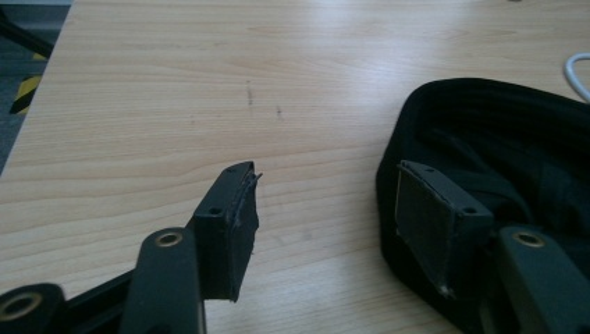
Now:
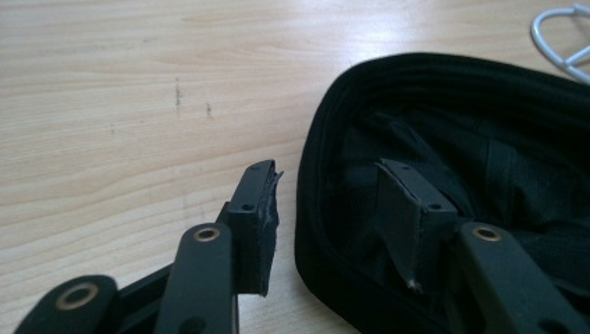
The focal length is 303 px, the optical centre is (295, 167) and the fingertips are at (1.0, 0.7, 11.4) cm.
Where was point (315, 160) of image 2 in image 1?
[391, 164]
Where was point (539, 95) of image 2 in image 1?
[585, 125]
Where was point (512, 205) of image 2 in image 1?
[565, 221]
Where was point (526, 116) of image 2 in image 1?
[571, 143]
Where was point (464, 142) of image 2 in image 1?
[516, 161]
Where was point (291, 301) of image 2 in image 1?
[362, 290]
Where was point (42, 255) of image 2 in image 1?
[138, 226]
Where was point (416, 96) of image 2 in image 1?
[472, 117]
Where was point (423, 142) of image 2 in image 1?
[480, 159]
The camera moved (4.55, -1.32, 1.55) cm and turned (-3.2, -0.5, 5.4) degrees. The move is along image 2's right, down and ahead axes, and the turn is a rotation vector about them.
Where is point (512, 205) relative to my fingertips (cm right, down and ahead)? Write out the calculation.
Match in image 1: (565, 221)
Lens distortion: small
Without the rotation = (565, 221) rotated by (3.2, 0.5, -5.4) degrees = (571, 178)
Parallax in x = 571 − 512 = 59 px
Pixels from centre = 571 − 295 = 276 px
Depth = (focal length × move right − pixels from centre × move ahead) ÷ parallax = (303 × 4.55 − 276 × 1.55) ÷ 59 = (1378.65 − 427.8) ÷ 59 = 950.85 ÷ 59 = 16.1 cm
Right of the camera ≈ 11.7 cm
Down from the camera ≈ 2.0 cm
Offset = (right, down, depth) − fingertips = (11.7, 2.0, 16.1) − (1.0, 0.7, 11.4) = (10.7, 1.3, 4.7) cm
Between the fingers? no
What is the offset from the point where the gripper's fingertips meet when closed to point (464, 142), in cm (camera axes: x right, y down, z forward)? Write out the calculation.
Match in image 1: (516, 161)
Lens distortion: small
Without the rotation = (516, 161) rotated by (3.2, 0.5, -5.4) degrees = (519, 123)
Parallax in x = 519 − 464 = 55 px
Pixels from centre = 519 − 295 = 224 px
Depth = (focal length × move right − pixels from centre × move ahead) ÷ parallax = (303 × 4.55 − 224 × 1.55) ÷ 55 = (1378.65 − 347.2) ÷ 55 = 1031.45 ÷ 55 = 18.8 cm
Right of the camera = (x − centre x) × depth ÷ focal length = (464 − 295) × 18.8 ÷ 303 = 10.5 cm
Down from the camera = (y − centre y) × depth ÷ focal length = (142 − 167) × 18.8 ÷ 303 = -1.6 cm
Offset = (right, down, depth) − fingertips = (10.5, -1.6, 18.8) − (1.0, 0.7, 11.4) = (9.5, -2.3, 7.4) cm
Between the fingers? no
